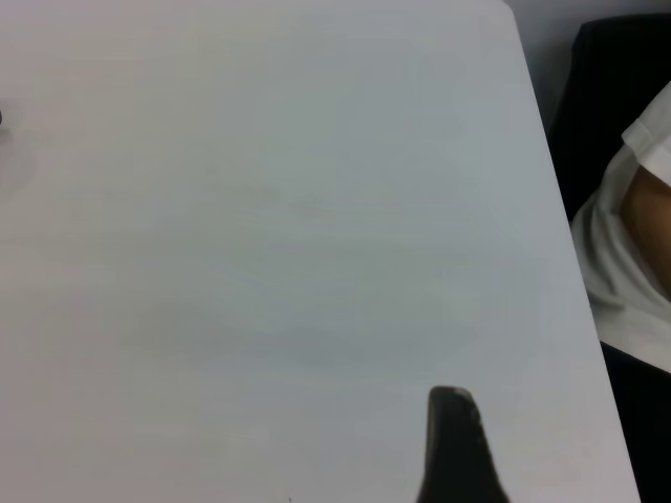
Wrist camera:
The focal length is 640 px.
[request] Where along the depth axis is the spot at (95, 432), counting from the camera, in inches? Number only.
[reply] 17.8
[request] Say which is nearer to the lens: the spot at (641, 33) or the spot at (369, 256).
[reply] spot at (369, 256)
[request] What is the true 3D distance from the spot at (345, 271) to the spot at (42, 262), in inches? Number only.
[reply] 9.6
